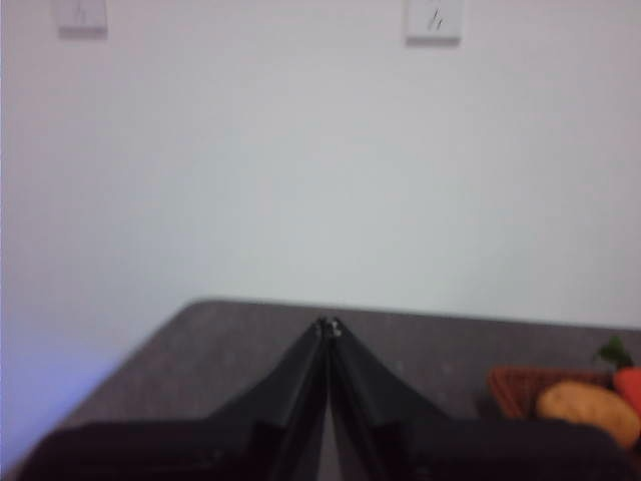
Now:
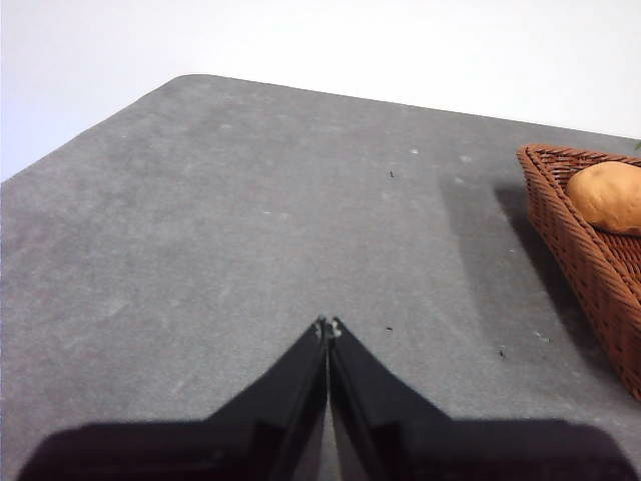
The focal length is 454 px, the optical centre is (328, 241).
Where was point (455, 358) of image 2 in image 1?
out of view
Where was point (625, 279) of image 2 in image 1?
out of view
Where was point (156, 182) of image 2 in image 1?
hidden
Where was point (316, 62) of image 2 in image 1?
[308, 282]
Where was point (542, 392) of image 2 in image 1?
out of view
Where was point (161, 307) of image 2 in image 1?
out of view
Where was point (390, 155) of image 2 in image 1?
hidden
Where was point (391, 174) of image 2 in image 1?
hidden
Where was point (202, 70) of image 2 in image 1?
[209, 295]
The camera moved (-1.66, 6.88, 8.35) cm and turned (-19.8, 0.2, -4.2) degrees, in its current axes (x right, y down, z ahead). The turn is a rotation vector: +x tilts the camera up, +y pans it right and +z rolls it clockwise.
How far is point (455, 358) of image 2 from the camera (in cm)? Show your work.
Same point in image 1: out of view, so can't triangulate
Estimated depth ≈ 28.7 cm
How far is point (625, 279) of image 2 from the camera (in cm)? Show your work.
Same point in image 1: out of view, so can't triangulate
Estimated depth ≈ 26.9 cm
